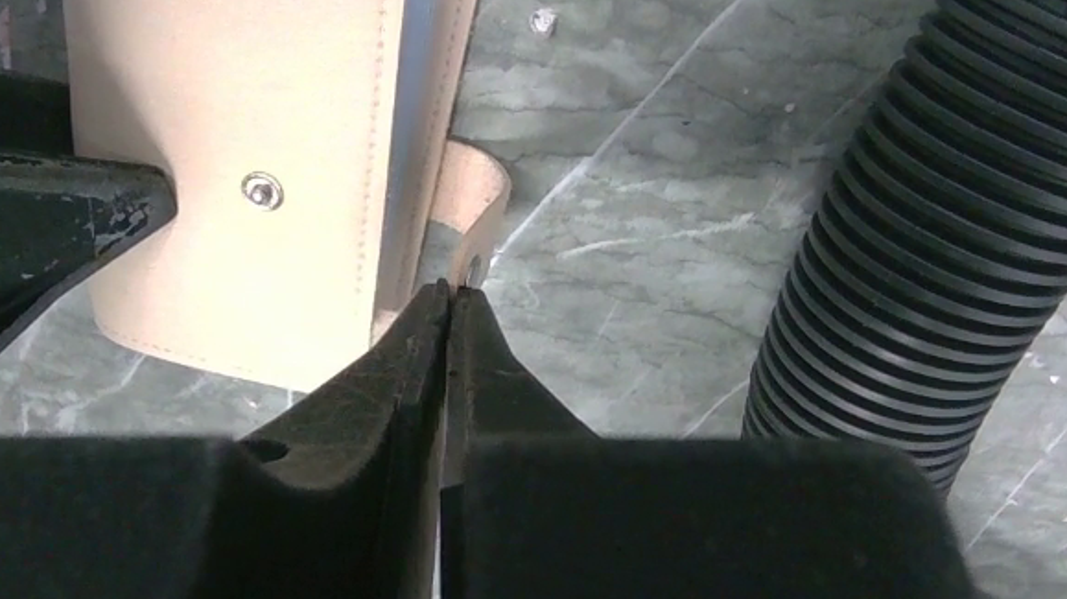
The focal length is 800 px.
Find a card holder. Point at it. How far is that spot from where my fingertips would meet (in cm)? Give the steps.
Where the fingertips would meet: pixel (449, 301), depth: about 14.9 cm
Card holder: pixel (268, 28), depth: about 14.5 cm
Forward = object depth - fingertip depth = 14.5 - 14.9 = -0.4 cm
Right of the fingertips: about -3.3 cm
Down from the fingertips: about -5.0 cm
Total distance = sqrt(forward^2 + right^2 + down^2) = sqrt((-0.4)^2 + (-3.3)^2 + (-5.0)^2) = 6.0 cm
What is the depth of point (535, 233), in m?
0.195
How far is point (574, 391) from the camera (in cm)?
22.0
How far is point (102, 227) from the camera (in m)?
0.156
